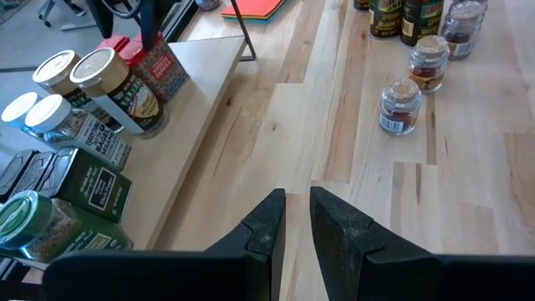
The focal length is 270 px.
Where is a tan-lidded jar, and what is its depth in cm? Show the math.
Location: (103, 75)
Endpoints: (106, 111), (136, 77)
Apparent size = sqrt((136 - 106)^2 + (111 - 77)^2) = 45 px
Actual size ≈ 5.3 cm
Distance = focal length * actual size / apparent size = 270 * 5.3 / 45 = 31.8 cm
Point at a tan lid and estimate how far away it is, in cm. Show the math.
Location: (53, 71)
Endpoints: (35, 81), (77, 56)
Apparent size = sqrt((77 - 35)^2 + (81 - 56)^2) = 49 px
Actual size ≈ 5.7 cm
Distance = focal length * actual size / apparent size = 270 * 5.7 / 49 = 31.4 cm
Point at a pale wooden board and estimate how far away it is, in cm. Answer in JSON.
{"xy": [162, 155], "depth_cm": 35.1}
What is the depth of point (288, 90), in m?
0.413
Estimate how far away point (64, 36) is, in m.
3.159
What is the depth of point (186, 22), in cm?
62.8
